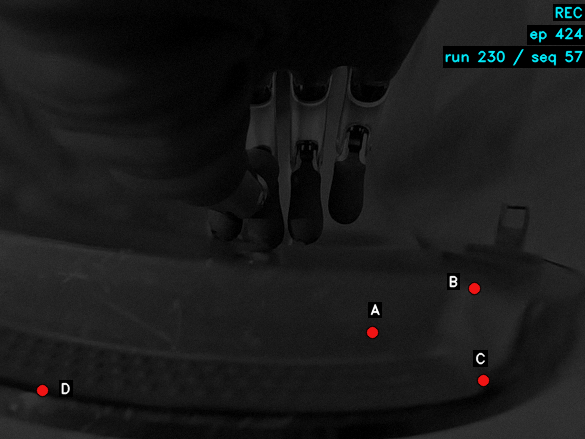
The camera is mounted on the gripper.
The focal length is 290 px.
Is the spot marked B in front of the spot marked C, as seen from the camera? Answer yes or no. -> no
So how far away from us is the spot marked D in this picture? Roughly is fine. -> 0.07 m
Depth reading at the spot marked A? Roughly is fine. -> 0.15 m
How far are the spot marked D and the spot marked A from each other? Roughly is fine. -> 0.13 m
